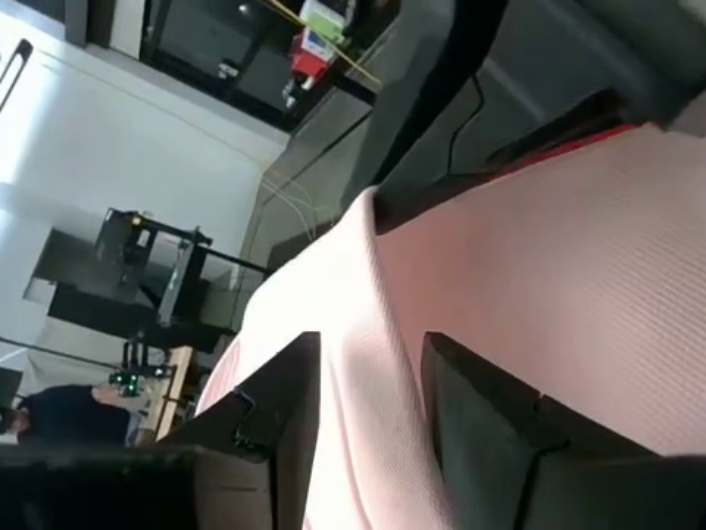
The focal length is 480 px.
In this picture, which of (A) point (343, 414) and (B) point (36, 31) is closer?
(A) point (343, 414)

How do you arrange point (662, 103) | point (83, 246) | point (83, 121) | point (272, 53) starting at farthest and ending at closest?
point (272, 53) > point (83, 121) > point (83, 246) > point (662, 103)

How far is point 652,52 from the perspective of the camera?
72 millimetres

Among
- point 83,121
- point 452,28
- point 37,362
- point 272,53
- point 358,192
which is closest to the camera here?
point 452,28

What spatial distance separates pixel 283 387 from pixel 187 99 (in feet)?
17.332

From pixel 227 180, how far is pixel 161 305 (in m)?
2.130

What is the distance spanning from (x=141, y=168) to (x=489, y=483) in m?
4.805

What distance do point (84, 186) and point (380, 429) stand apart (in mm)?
4592

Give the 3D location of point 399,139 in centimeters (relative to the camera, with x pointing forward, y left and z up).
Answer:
(11.2, -1.1, 2.9)

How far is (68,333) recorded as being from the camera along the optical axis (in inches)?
134.06

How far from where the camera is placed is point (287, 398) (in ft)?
0.227

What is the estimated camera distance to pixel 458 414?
0.272 ft

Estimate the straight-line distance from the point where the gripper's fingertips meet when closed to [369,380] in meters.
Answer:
0.006

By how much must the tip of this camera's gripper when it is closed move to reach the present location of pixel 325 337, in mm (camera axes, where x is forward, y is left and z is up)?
(15, 12, 1)

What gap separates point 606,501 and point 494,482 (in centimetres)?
2.5

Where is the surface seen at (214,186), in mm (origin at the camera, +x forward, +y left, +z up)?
(4753, 1412, 795)

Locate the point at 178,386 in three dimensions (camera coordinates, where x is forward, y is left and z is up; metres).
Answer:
(2.756, 1.035, -0.719)

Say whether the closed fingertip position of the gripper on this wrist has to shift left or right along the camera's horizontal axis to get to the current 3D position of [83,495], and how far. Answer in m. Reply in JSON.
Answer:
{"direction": "left", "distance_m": 0.025}

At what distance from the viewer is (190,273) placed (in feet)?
9.902

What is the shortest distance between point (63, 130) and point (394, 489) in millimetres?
4804

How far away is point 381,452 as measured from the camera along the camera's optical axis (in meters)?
0.101

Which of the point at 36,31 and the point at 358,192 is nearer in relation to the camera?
the point at 358,192

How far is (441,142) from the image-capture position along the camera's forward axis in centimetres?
10.6

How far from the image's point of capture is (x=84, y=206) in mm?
3951

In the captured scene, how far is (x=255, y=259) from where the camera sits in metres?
4.883

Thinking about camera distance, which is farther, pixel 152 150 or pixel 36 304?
pixel 152 150

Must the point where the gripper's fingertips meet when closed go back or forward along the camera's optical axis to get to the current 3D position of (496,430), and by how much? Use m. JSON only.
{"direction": "back", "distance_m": 0.041}
